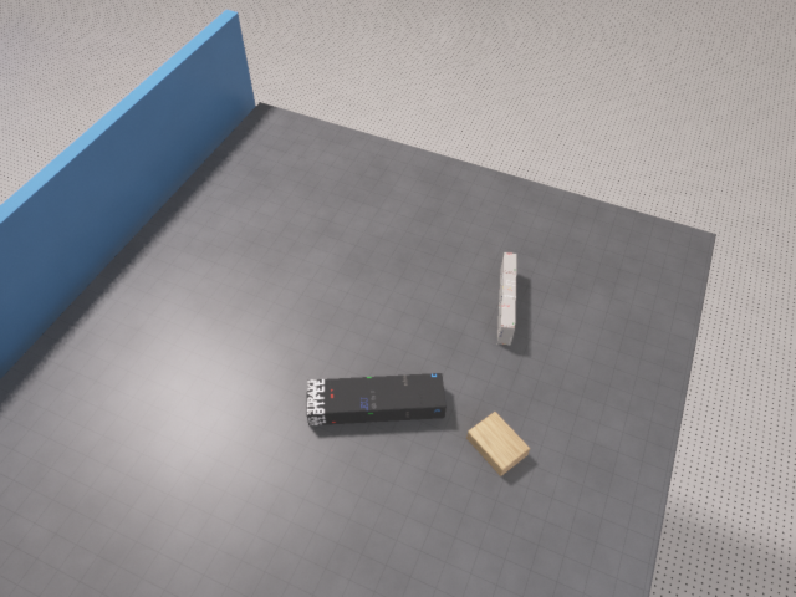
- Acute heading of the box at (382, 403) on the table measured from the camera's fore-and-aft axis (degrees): 85°
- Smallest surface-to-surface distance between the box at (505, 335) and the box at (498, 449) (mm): 99 mm
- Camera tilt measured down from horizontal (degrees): 52°
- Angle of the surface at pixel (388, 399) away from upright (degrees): 90°
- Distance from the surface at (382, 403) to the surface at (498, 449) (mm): 129 mm
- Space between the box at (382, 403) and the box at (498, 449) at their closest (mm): 33 mm
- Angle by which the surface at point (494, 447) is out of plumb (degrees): 89°
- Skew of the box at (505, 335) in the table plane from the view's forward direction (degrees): 7°
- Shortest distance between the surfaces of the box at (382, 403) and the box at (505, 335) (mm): 89 mm
